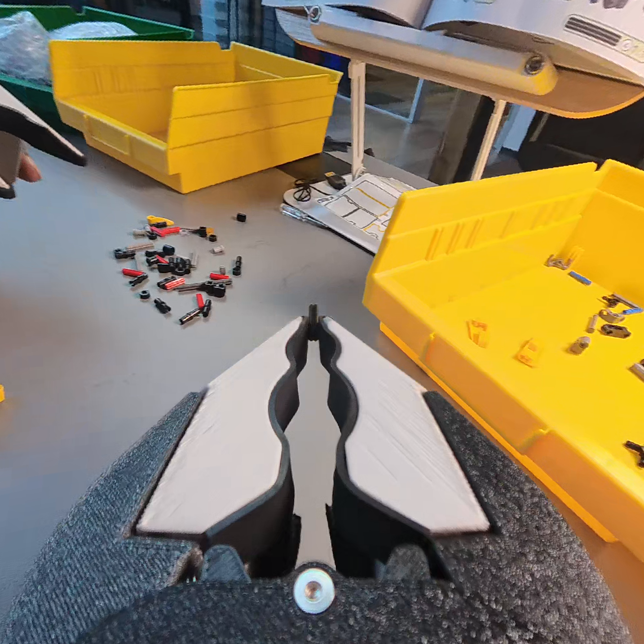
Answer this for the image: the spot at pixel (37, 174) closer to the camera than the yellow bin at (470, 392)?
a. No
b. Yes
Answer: a
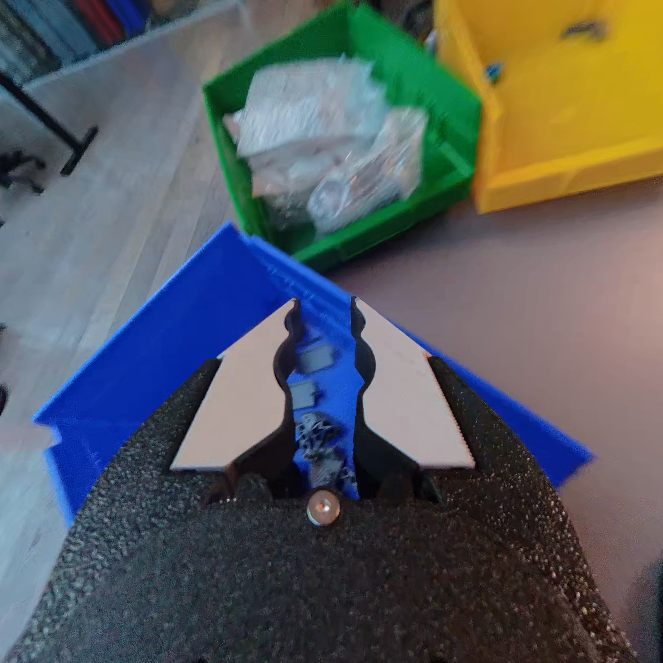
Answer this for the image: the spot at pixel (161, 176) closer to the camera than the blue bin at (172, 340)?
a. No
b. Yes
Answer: a
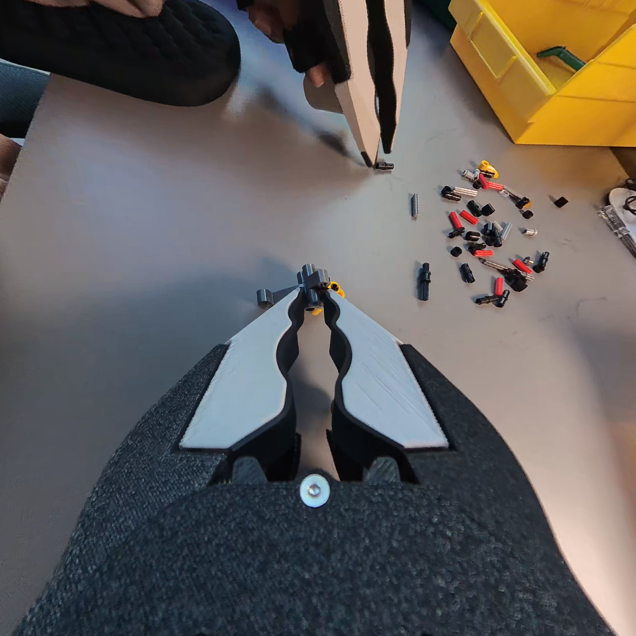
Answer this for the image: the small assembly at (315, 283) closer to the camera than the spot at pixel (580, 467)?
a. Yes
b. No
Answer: a
